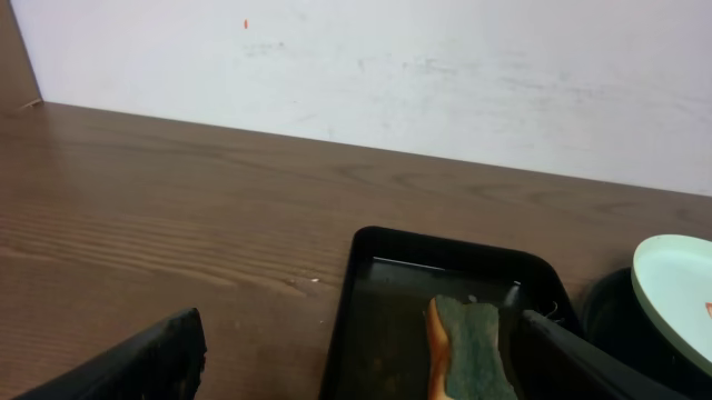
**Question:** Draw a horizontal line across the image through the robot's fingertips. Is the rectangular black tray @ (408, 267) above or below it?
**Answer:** The rectangular black tray @ (408, 267) appears above the robot's fingertips in the image.

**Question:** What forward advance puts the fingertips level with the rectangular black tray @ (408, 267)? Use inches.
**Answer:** About 8.8 inches along the axis.

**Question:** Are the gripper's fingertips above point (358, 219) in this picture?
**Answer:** No.

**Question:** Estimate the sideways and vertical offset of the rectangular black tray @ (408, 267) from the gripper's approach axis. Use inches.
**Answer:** It's 1.9 inches right and 5.8 inches down.

